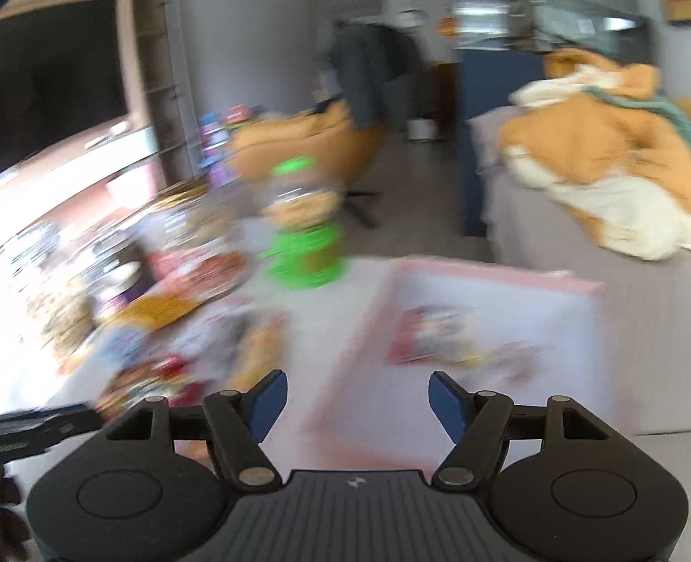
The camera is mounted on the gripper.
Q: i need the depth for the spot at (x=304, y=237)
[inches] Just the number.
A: 15.2
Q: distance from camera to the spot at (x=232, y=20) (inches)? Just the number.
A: 96.2
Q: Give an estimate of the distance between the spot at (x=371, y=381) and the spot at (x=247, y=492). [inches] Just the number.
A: 9.0
